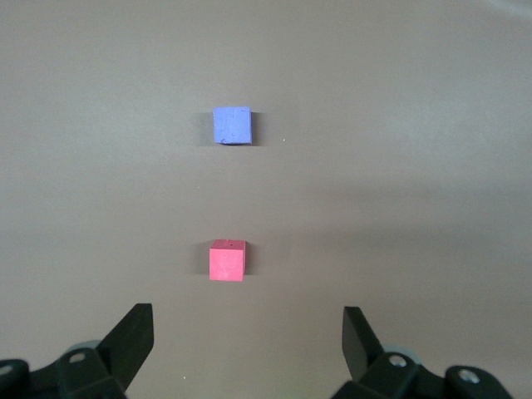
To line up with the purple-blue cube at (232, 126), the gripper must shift left.
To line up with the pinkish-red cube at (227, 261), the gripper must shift left.
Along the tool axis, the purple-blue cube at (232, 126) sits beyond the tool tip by 39 cm.
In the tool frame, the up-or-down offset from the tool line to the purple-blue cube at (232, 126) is 16 cm up.
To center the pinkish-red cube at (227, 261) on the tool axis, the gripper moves 6 cm left and 8 cm down.
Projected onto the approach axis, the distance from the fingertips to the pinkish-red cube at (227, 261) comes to 41 cm.
